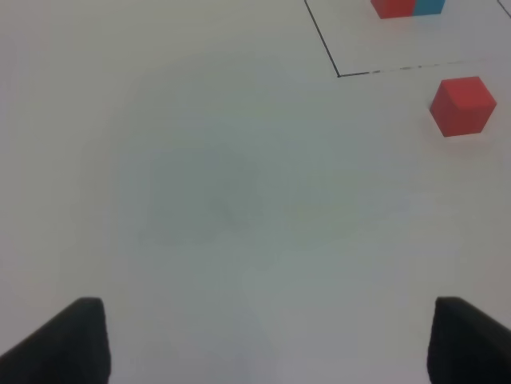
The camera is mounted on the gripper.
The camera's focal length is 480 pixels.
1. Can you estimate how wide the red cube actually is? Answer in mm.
Approx. 64 mm.
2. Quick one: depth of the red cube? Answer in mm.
Approx. 462 mm.
